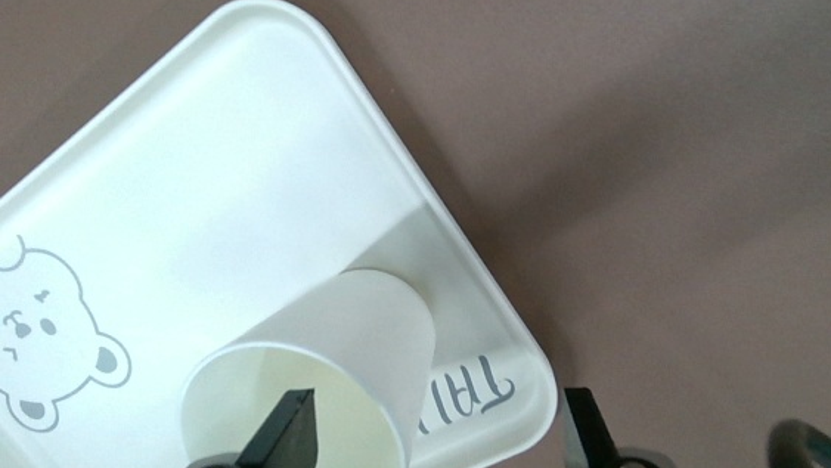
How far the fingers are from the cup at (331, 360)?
3.4 centimeters
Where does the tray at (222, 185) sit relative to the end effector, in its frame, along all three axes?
left 10.0 centimeters / up 5.6 centimeters / forward 9.6 centimeters
